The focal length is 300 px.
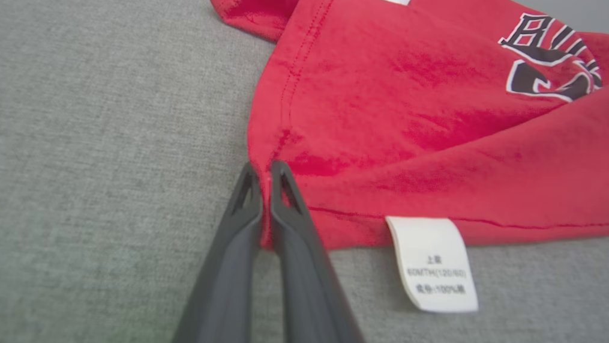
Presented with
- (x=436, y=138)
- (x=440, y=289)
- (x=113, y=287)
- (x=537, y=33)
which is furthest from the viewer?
(x=537, y=33)

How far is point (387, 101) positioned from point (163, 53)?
0.390 feet

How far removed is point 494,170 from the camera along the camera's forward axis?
0.148 metres

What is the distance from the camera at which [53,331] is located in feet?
0.246

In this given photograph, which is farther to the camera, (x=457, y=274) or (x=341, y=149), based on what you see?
(x=341, y=149)

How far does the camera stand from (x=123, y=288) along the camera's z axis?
0.085 m

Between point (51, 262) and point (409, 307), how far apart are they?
0.388 ft

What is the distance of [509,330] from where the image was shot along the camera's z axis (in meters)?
0.117

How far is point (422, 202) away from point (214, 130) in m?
0.094

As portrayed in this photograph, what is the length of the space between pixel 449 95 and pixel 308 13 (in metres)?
0.094

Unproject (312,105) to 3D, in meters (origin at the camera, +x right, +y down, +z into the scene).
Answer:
(0.004, -0.032, 0.143)

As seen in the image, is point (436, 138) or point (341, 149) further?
point (436, 138)

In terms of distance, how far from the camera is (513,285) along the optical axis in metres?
0.128

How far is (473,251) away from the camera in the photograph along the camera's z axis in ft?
0.436

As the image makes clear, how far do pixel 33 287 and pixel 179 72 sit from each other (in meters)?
0.101

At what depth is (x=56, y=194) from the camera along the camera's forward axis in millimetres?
91

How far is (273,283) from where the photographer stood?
9.9cm

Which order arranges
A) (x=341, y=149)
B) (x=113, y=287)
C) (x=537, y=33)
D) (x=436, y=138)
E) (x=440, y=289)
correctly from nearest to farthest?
(x=113, y=287), (x=440, y=289), (x=341, y=149), (x=436, y=138), (x=537, y=33)

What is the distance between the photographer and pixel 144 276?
88 millimetres

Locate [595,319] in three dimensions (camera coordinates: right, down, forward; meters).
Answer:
(0.122, 0.062, 0.132)

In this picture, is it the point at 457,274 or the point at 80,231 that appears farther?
the point at 457,274

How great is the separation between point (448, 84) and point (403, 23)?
0.160 ft

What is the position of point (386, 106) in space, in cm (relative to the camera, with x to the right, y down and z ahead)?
(4.3, -3.4, 15.8)
